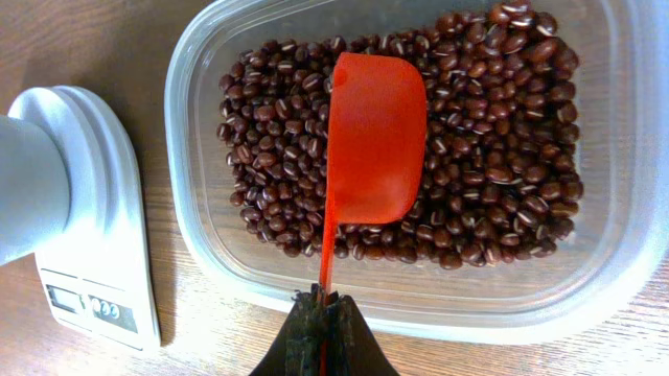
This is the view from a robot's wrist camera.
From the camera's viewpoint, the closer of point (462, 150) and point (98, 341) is point (462, 150).
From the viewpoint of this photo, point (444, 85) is 5.0in away.
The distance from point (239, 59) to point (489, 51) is 3.8in.
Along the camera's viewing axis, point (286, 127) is 5.5in out.
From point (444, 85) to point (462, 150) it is 1.0in.
